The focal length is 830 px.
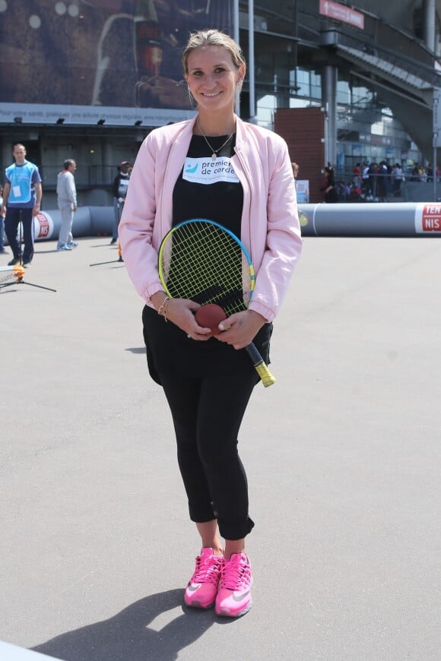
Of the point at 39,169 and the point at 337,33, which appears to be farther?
the point at 337,33

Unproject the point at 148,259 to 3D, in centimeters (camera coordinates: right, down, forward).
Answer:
(-25, -25, 290)

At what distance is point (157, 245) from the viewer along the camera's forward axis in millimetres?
2980

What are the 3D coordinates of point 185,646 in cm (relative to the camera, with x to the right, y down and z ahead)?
(-12, 108, 283)

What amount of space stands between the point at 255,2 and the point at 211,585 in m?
42.1

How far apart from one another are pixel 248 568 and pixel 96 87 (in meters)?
29.8

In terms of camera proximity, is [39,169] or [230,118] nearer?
[230,118]

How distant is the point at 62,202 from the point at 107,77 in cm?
1438

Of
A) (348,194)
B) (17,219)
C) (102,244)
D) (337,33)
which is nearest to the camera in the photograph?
(17,219)

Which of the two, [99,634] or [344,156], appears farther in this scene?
[344,156]

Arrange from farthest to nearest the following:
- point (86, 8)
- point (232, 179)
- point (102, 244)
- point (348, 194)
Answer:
point (348, 194) → point (86, 8) → point (102, 244) → point (232, 179)

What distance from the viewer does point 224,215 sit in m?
2.86

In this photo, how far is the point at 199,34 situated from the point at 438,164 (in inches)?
1973

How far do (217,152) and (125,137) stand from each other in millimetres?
32558

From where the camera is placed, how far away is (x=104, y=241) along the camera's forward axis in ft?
69.9

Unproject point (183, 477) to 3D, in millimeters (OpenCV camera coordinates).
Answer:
(-142, 565, 3186)

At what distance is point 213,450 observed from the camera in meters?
2.91

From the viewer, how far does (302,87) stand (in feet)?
151

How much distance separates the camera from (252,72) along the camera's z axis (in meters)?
36.2

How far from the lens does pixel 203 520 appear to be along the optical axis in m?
3.19

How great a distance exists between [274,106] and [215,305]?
43.0 metres

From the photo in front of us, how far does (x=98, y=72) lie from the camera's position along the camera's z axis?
101 ft

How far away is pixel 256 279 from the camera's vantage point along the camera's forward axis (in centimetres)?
286
